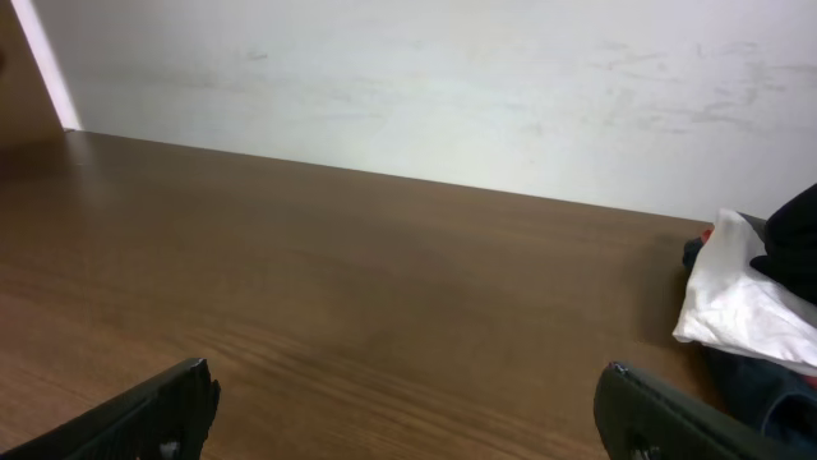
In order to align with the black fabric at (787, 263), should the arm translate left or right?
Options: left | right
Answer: right
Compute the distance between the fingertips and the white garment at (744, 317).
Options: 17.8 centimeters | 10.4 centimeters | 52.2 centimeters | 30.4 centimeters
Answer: 30.4 centimeters
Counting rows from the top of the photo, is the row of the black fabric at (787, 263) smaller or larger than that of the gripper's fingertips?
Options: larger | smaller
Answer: smaller
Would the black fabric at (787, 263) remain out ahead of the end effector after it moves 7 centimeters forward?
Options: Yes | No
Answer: Yes
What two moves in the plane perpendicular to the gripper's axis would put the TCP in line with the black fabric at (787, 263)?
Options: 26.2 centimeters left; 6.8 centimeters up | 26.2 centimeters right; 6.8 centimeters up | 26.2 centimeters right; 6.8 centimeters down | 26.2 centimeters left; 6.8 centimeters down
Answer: 26.2 centimeters right; 6.8 centimeters down
